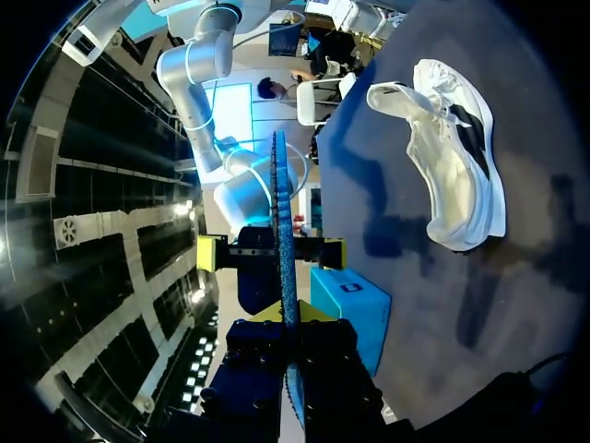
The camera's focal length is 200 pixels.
Query: I want the one farther from the camera, pixel x=439, y=119 or pixel x=371, y=155.
Result: pixel x=371, y=155
Query: What's the depth to pixel x=158, y=171? Use feet.
Result: 14.1 feet
Query: How far into the scene is pixel x=284, y=79, counting from the camera? Use feet.
Result: 6.4 feet
